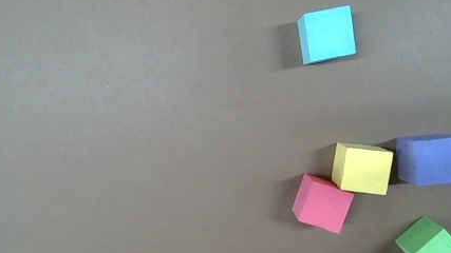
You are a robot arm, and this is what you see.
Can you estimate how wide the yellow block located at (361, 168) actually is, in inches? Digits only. 2.9
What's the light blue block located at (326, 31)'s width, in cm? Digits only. 6.8
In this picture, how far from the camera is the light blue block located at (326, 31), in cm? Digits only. 52.1
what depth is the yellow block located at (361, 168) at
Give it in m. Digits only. 0.552
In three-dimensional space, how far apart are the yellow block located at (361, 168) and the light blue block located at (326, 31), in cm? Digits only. 18.7
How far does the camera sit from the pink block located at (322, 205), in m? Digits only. 0.559
